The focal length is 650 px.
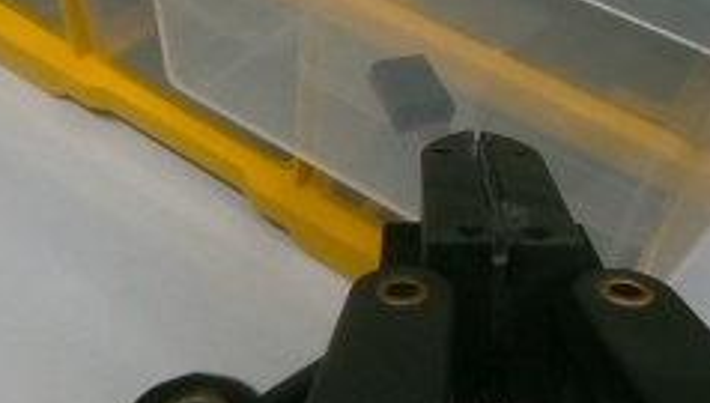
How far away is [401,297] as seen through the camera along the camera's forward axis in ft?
0.242

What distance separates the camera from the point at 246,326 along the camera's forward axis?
24.7 cm

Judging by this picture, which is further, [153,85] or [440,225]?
[153,85]

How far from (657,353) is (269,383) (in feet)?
0.617

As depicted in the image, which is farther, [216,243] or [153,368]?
[216,243]

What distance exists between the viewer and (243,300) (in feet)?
0.832

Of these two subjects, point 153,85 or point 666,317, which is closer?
point 666,317

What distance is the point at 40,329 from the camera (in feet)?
0.788

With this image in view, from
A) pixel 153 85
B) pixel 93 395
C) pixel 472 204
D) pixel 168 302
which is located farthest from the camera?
pixel 153 85

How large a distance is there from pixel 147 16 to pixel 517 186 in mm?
205

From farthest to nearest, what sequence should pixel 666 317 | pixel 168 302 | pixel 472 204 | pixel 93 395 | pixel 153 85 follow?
pixel 153 85, pixel 168 302, pixel 93 395, pixel 472 204, pixel 666 317

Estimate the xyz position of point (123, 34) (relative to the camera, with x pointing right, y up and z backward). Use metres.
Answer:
(-0.094, 0.069, -0.270)

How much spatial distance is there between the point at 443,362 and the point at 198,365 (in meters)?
0.190

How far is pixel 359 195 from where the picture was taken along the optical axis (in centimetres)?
24.6

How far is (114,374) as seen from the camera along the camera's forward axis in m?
0.232

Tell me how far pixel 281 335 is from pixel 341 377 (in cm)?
18.9

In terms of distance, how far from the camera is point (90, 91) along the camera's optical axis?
290 mm

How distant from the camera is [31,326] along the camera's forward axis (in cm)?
24.0

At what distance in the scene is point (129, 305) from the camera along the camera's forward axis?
0.248 metres

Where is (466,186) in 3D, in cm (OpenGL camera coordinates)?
(1.6, 0.2, -9.2)

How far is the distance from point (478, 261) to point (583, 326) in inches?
0.62

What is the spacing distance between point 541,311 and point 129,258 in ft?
0.698

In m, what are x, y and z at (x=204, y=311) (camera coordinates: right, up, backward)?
(-0.055, -0.040, -0.250)
